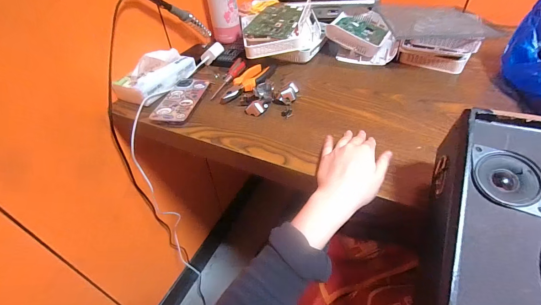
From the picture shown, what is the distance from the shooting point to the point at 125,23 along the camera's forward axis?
48.9 centimetres

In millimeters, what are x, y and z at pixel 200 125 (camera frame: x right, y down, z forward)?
(-119, -46, 457)

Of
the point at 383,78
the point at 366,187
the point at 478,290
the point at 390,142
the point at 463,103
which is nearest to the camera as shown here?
the point at 478,290

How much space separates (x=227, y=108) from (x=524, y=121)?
0.40 m

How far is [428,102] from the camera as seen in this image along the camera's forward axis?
477mm

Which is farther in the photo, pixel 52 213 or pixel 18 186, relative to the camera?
pixel 52 213

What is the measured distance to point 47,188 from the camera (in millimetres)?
457

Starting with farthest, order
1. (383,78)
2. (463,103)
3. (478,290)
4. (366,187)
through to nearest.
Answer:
(383,78)
(463,103)
(366,187)
(478,290)

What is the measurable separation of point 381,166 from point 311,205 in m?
0.11

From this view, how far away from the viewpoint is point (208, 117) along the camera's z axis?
47.3cm

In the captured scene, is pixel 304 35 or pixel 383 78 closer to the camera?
pixel 383 78

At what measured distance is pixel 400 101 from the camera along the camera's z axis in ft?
1.56

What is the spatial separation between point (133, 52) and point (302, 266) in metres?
0.50

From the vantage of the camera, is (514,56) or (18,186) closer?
(18,186)

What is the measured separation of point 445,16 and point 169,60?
57.8 centimetres

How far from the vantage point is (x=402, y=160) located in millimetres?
374

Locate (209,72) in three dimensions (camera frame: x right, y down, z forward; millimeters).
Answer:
(-137, -179, 597)

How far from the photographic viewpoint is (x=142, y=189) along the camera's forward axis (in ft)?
2.09

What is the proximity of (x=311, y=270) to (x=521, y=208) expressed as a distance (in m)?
0.19

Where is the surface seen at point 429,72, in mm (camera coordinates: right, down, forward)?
(327, -164, 554)

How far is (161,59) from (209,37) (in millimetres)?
205

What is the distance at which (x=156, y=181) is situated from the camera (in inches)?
26.30

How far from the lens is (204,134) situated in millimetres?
439
